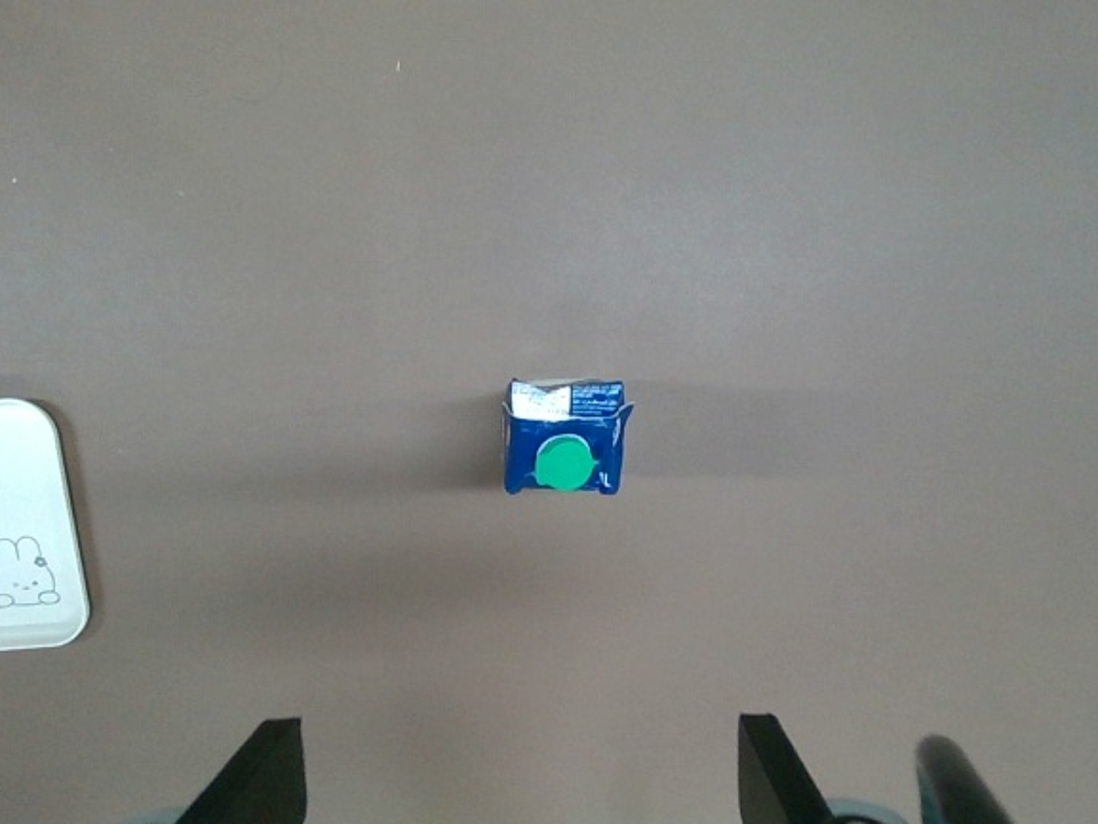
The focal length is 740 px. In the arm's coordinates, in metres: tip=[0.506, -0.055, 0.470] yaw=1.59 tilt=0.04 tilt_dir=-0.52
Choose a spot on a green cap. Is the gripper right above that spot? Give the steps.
Green cap: pixel (562, 457)
Going straight down, the gripper lands at: (555, 494)
Gap right in the image ~ 0.004 m
Gap up in the image ~ 0.022 m
Image right, in the arm's axes = (cos(yaw), sin(yaw)) = (cos(1.59), sin(1.59)) = (-0.019, 1.000)
Image up, in the arm's axes = (-sin(yaw), cos(yaw)) = (-1.000, -0.019)
Move = gap right * image right + gap up * image up = 0.004 * (-0.019, 1.000) + 0.022 * (-1.000, -0.019) = (-0.022, 0.004) m
Target = tip + move = (0.506, -0.055) + (-0.022, 0.004) = (0.484, -0.051) m
Distance to move = sqrt((-0.022)**2 + 0.004**2) = 0.022 m
Lined up (within 0.02 m)? 0.022 >= 0.02, so no
